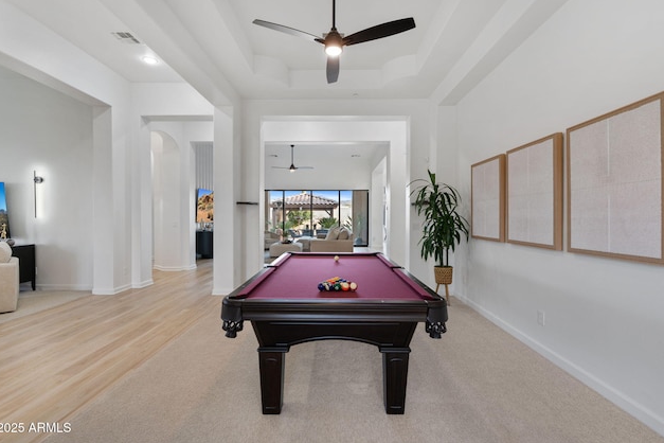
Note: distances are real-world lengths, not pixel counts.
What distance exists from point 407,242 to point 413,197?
28.0 inches

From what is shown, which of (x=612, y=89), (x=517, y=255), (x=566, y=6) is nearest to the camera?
(x=612, y=89)

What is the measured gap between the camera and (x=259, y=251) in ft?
17.1

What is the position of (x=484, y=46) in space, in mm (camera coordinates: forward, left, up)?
(3179, -1510, 1735)

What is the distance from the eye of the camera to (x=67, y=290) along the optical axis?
16.2 feet

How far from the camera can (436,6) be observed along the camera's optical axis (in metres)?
3.28

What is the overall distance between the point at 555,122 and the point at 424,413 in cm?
241

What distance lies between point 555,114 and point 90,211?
19.9 feet

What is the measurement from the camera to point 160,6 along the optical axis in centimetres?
275

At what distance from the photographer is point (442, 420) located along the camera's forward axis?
184 cm

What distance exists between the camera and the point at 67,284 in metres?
5.01

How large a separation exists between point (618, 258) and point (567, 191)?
2.13ft

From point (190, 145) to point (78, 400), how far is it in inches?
236

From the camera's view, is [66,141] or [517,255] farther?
[66,141]

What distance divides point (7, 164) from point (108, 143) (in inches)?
69.2

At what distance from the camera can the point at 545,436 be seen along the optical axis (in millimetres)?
1709

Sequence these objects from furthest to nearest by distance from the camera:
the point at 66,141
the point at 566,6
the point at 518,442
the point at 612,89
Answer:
the point at 66,141 > the point at 566,6 > the point at 612,89 > the point at 518,442

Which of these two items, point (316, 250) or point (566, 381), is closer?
point (566, 381)

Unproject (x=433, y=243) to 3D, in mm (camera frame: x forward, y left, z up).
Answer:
(4235, -1341, -286)

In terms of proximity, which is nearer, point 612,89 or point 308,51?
point 612,89

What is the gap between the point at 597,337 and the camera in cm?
217

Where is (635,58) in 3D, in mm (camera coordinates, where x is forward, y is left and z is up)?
(1907, -1809, 967)

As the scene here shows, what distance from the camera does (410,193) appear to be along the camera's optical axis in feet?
16.1
